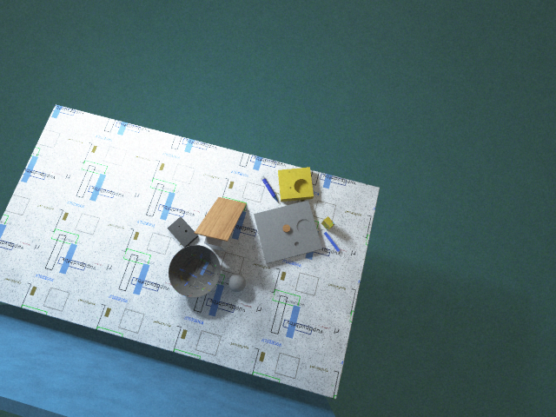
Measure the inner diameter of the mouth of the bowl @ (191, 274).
approximately 159 millimeters

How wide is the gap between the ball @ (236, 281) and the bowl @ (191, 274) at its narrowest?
approximately 36 millimeters

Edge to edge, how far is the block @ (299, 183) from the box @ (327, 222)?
approximately 86 millimeters

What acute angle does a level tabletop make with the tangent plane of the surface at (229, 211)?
approximately 47 deg

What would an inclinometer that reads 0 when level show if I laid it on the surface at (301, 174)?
approximately 1 deg

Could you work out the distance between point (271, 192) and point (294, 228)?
approximately 149 millimeters

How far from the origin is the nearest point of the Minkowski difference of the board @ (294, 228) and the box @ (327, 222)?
approximately 23 millimeters

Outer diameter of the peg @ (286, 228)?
approximately 25 millimeters

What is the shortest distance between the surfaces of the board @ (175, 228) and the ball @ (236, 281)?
approximately 179 millimeters

